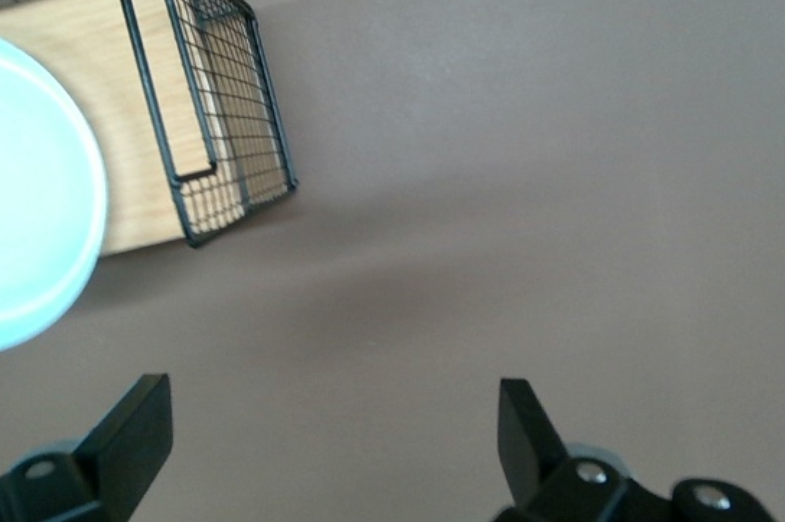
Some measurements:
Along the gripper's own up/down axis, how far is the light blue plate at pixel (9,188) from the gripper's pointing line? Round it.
Should be 4 centimeters up.

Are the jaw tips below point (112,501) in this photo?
No.

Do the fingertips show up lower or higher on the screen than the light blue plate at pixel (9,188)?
In the camera image, the fingertips appear lower than the light blue plate at pixel (9,188).

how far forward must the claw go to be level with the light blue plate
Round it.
17 centimeters along the approach axis.

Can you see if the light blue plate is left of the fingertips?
Yes.

